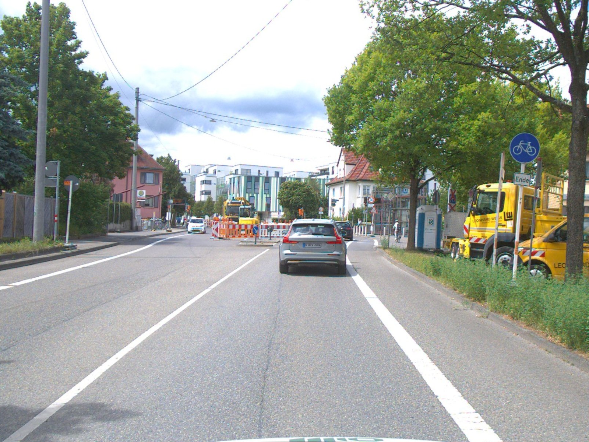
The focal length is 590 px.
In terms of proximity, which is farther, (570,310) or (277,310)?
(277,310)

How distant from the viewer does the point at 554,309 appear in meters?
8.02

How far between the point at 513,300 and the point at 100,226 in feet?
110

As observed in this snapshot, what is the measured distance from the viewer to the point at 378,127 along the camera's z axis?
25584mm

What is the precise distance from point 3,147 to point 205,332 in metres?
22.8

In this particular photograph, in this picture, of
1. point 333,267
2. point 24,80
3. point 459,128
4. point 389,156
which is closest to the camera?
point 333,267

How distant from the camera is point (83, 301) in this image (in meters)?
10.8

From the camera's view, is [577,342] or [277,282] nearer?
[577,342]

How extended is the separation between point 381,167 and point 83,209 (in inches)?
659

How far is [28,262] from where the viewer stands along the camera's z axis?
17.6 m

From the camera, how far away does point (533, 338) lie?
773 centimetres

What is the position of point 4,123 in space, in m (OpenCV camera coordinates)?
(-12.88, -4.14, 26.60)

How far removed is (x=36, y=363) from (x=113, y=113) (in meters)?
29.7

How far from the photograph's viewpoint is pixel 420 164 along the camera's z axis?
26161 mm

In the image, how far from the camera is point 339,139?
95.3ft

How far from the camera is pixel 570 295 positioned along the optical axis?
26.6ft

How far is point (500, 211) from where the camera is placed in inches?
579

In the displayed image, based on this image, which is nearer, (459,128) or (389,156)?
(459,128)

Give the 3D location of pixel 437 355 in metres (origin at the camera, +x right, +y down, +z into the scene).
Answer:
(1.62, 1.45, 6.71)

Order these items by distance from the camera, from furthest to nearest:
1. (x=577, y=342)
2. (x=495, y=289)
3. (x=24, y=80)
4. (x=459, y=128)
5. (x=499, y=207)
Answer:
(x=24, y=80) → (x=459, y=128) → (x=499, y=207) → (x=495, y=289) → (x=577, y=342)

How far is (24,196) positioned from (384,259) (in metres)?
15.5

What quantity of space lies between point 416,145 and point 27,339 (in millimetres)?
20373

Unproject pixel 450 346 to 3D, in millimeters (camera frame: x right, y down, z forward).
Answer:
(1900, 1461, 7235)
